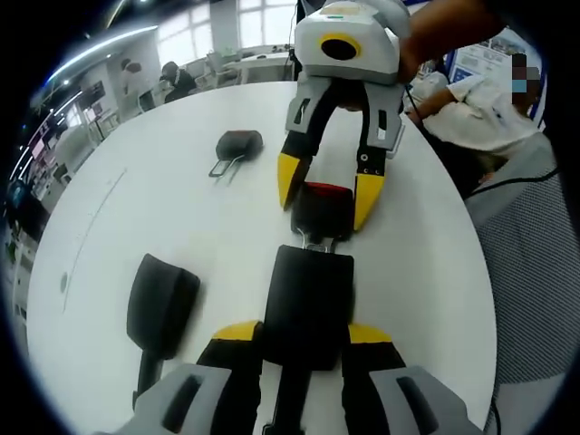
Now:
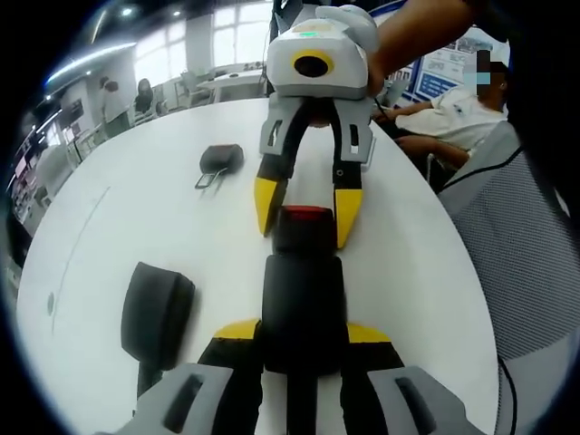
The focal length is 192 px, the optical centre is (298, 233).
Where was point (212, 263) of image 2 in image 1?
[220, 256]
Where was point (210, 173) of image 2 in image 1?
[226, 160]
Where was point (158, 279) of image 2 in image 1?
[162, 274]
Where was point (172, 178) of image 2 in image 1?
[188, 164]
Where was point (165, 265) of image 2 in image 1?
[171, 258]
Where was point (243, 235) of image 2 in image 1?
[254, 228]
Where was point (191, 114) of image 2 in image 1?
[213, 96]
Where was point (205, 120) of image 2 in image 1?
[226, 103]
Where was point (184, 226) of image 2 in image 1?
[196, 215]
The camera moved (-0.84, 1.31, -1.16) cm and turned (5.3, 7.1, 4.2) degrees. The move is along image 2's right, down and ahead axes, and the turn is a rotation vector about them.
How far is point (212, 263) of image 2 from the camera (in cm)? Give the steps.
In image 1: (220, 256)
Lens distortion: too large to triangulate
Depth ≈ 15.1 cm
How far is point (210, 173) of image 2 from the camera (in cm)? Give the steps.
In image 1: (226, 160)
Lens distortion: too large to triangulate
Depth ≈ 22.1 cm
